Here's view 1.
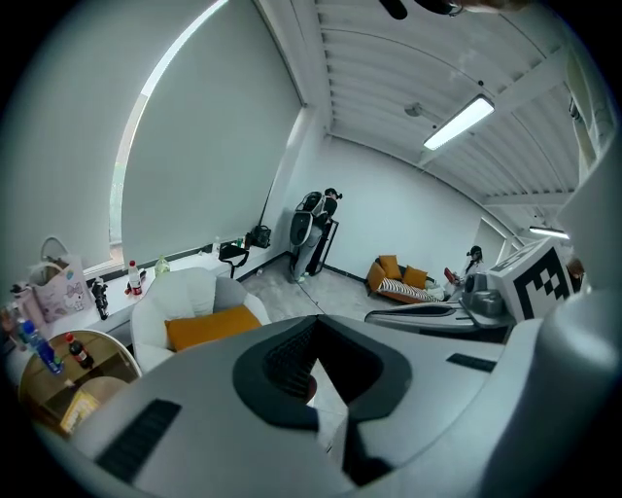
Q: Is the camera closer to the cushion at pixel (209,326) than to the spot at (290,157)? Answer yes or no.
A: yes
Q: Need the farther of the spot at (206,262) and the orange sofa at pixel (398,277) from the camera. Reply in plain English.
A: Of the pair the spot at (206,262) and the orange sofa at pixel (398,277), the one farther out is the orange sofa at pixel (398,277).
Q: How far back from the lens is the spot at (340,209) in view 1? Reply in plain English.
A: Along the camera's viewing axis, the spot at (340,209) in view 1 is 2.84m out.
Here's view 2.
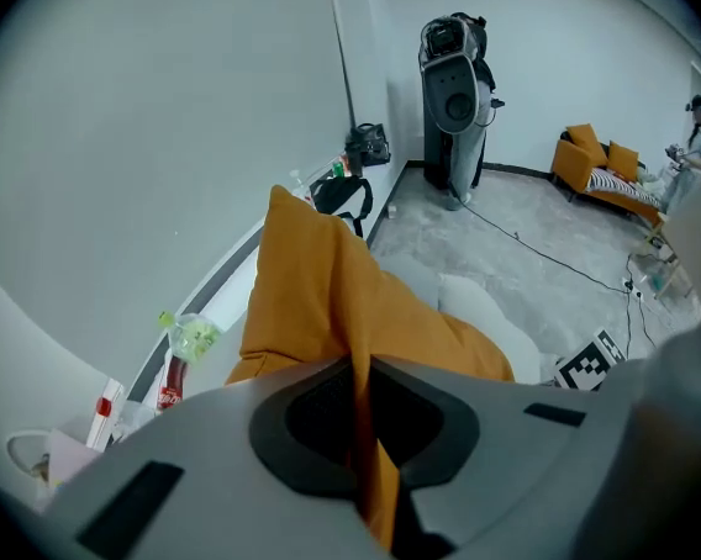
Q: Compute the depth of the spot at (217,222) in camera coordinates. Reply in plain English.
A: Measured from the camera, the spot at (217,222) is 0.45m away.
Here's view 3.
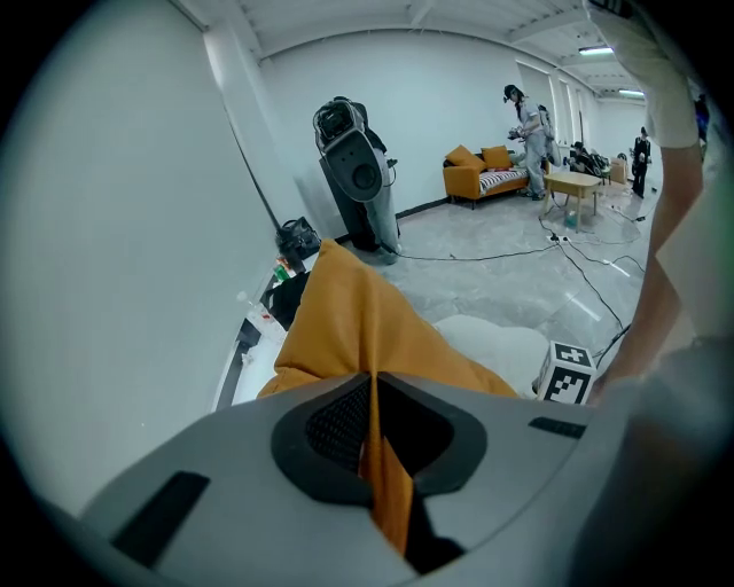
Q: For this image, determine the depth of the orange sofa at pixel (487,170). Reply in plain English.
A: The camera is separated from the orange sofa at pixel (487,170) by 1.87m.
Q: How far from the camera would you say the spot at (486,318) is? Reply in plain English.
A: Measured from the camera, the spot at (486,318) is 0.81m away.
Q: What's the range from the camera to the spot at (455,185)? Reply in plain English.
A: Seen from the camera, the spot at (455,185) lies at a depth of 2.02m.
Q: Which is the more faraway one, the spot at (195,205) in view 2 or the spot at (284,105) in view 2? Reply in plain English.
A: Of the spot at (195,205) in view 2 and the spot at (284,105) in view 2, the camera is farther from the spot at (284,105) in view 2.
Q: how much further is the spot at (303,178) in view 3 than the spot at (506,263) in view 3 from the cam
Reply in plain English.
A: Behind the spot at (506,263) in view 3, at a greater camera distance, sits the spot at (303,178) in view 3, by 0.74m.
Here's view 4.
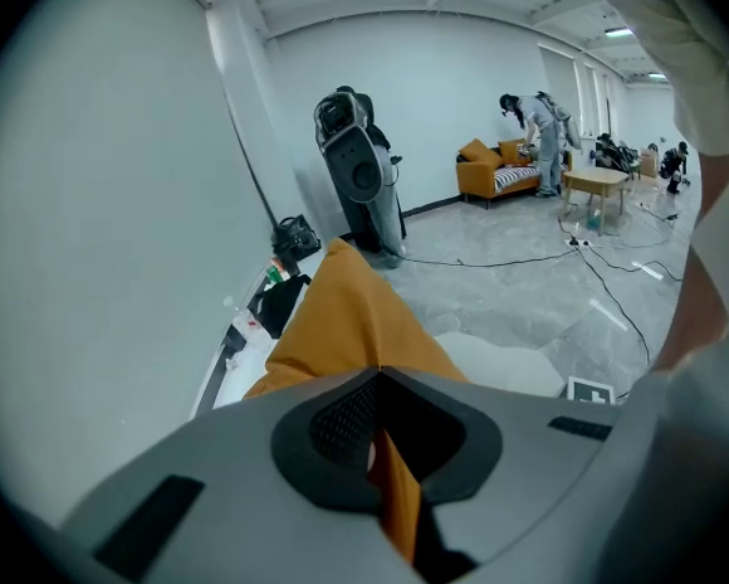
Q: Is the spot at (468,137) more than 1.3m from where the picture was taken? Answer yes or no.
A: yes
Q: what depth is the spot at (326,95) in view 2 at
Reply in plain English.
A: The distance from the camera to the spot at (326,95) in view 2 is 0.74m.
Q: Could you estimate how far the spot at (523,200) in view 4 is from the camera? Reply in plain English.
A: The picture puts the spot at (523,200) in view 4 at a depth of 1.73m.
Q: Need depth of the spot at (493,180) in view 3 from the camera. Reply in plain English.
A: Looking through the camera, the spot at (493,180) in view 3 is about 1.65m away.
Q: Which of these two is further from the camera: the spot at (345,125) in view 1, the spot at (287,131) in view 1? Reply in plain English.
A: Ranking the spot at (345,125) in view 1 and the spot at (287,131) in view 1 by depth, the farther comes out as the spot at (345,125) in view 1.
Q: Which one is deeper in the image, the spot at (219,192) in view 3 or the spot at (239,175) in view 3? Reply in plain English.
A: Between the spot at (239,175) in view 3 and the spot at (219,192) in view 3, the one lying at greater depth is the spot at (239,175) in view 3.
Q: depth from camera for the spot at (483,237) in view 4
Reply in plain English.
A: The spot at (483,237) in view 4 sits 1.44m from the camera.
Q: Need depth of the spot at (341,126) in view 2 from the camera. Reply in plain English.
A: Relative to the camera, the spot at (341,126) in view 2 sits at a depth of 0.96m.
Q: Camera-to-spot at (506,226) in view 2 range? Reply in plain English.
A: Seen from the camera, the spot at (506,226) in view 2 lies at a depth of 1.06m.
